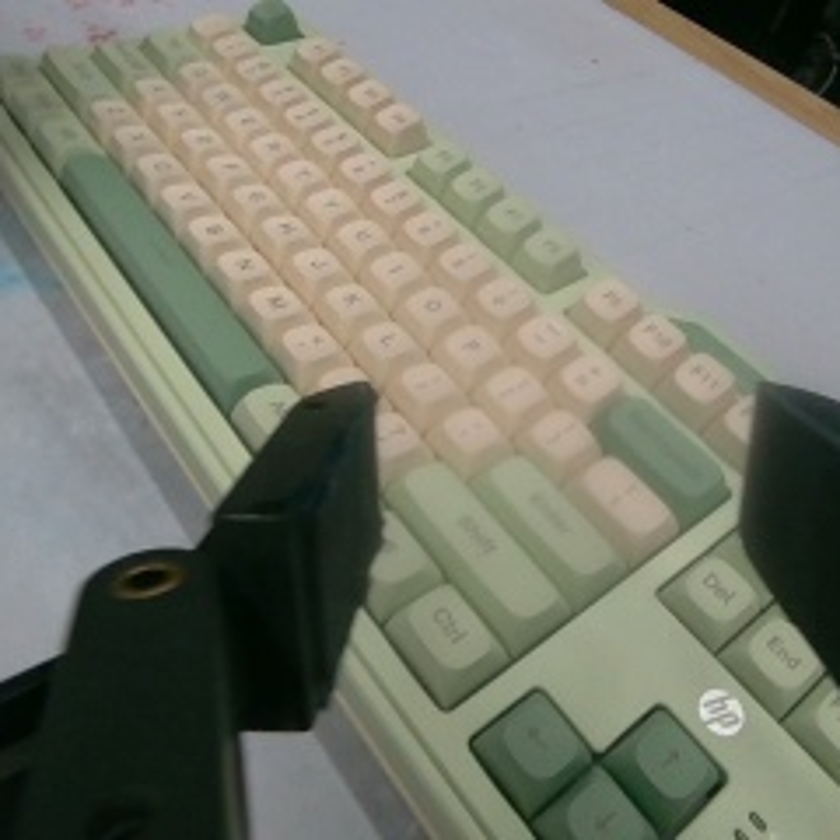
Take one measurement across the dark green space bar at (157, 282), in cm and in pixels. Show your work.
Real size ≈ 1.7 cm
Edge pixels: (140, 296), (188, 260)
Size in pixels = √((188 - 140)² + (296 - 260)²) = 60 px
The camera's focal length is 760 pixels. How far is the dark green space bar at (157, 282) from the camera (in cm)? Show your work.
Depth = focal length × real size / size in pixels = 760 × 1.7 / 60 = 21.5 cm
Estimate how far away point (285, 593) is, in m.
0.072
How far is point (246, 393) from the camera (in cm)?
19.7
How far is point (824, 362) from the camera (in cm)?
29.4
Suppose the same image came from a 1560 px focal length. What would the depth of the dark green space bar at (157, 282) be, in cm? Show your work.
Depth = focal length × real size / size in pixels = 1560 × 1.7 / 60 = 44.2 cm
